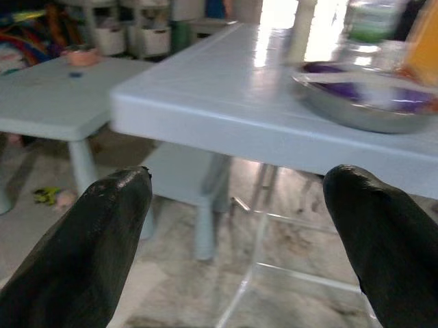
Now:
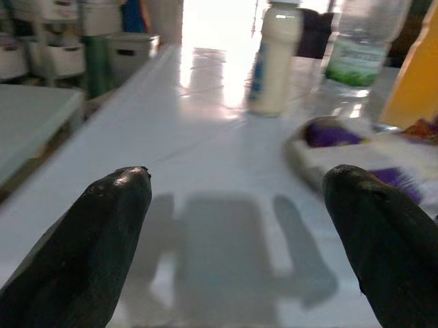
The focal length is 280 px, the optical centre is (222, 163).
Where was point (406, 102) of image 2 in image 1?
[416, 60]
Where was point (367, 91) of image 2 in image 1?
[377, 47]
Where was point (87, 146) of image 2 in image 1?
[159, 69]
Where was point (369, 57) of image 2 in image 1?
[376, 18]
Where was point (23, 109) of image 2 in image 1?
[119, 75]
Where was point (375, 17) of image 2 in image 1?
out of view
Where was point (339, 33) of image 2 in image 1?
out of view
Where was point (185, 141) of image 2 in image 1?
[222, 73]
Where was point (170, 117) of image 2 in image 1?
[217, 62]
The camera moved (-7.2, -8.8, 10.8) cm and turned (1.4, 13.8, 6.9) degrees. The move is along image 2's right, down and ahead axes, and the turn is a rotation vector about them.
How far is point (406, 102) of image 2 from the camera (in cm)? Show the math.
In image 1: (416, 60)
Lens distortion: small
With the camera's turn undone = (416, 60) rotated by (-1.4, -13.8, -6.9) degrees = (317, 63)
Parallax in x = 317 − 406 = -89 px
Pixels from centre = 317 − 222 = 95 px
Depth = (focal length × move right − pixels from centre × move ahead) / parallax = (280 × (-7.2) − 95 × 10.8) / (-89) = (-2016 − 1026) / (-89) = -3042 / (-89) = 34.2 cm
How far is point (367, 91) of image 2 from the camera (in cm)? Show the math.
In image 1: (377, 47)
Lens distortion: small
With the camera's turn undone = (377, 47) rotated by (-1.4, -13.8, -6.9) degrees = (284, 53)
Parallax in x = 284 − 367 = -83 px
Pixels from centre = 284 − 222 = 62 px
Depth = (focal length × move right − pixels from centre × move ahead) / parallax = (280 × (-7.2) − 62 × 10.8) / (-83) = (-2016 − 669.6) / (-83) = -2685.6 / (-83) = 32.4 cm
